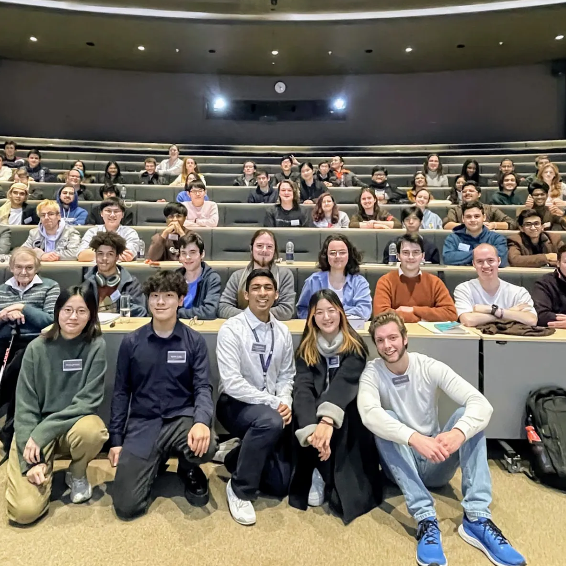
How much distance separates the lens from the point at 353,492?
5.36 ft

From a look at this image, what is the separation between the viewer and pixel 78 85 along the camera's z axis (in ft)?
29.1

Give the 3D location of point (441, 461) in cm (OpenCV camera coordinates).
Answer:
(51, 57, 144)

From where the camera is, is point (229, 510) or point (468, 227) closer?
point (229, 510)

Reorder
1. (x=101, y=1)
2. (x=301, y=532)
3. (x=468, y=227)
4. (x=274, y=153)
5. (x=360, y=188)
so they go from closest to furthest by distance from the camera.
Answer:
(x=301, y=532) < (x=468, y=227) < (x=360, y=188) < (x=101, y=1) < (x=274, y=153)

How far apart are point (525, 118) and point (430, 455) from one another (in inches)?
376

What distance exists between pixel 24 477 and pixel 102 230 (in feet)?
6.73

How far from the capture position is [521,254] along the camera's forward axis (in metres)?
3.05

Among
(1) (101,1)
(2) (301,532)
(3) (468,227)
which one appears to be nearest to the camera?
(2) (301,532)

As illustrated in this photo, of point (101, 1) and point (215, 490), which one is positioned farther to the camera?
point (101, 1)

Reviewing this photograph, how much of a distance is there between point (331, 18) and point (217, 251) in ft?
17.2

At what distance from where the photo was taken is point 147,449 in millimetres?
1641

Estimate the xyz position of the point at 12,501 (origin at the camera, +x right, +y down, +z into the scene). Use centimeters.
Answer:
(-94, 76, 151)

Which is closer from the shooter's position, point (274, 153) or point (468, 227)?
point (468, 227)

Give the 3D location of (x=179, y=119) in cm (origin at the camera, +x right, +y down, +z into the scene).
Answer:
(-233, -365, 932)

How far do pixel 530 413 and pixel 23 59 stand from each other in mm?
10509

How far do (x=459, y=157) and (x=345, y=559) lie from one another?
7398 mm

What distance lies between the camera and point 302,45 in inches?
296

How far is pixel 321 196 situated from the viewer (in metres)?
3.85

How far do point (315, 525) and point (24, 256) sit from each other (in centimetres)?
187

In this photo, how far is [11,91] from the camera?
8579mm

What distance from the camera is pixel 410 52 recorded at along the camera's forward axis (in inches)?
311

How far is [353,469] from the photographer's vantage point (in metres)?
1.67
